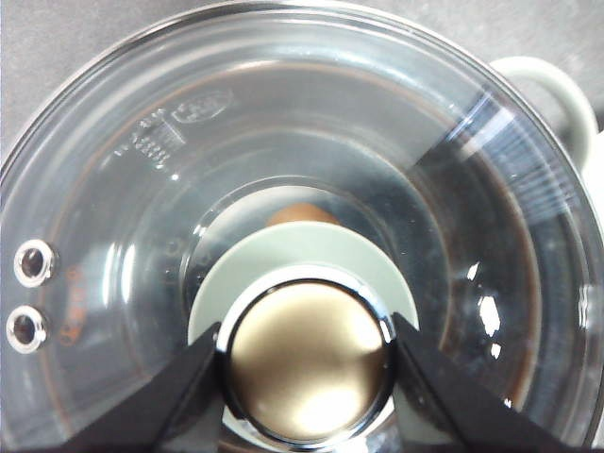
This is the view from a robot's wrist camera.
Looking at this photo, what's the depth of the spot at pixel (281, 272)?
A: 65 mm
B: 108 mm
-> B
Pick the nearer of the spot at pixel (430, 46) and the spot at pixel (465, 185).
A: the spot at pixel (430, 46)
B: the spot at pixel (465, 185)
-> A
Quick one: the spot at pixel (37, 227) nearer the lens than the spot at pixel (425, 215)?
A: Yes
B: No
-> A
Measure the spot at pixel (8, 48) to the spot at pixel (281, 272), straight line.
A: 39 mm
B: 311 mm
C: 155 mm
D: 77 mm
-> B
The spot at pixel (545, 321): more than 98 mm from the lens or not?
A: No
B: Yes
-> B
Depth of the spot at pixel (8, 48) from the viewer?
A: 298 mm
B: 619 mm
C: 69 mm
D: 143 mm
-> A
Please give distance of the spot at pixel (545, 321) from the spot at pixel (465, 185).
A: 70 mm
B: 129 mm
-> A
